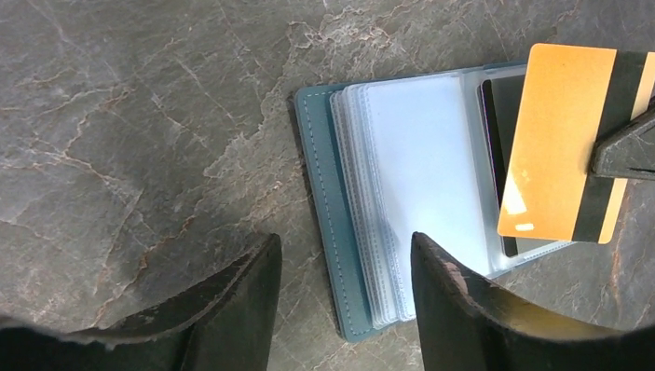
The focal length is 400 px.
sensor-to-point at x=653, y=192 distance	10.3 inches.
distance between the point at x=259, y=268 and the point at x=256, y=248	0.7 inches.
viewer distance to the point at x=589, y=287	9.2 inches.
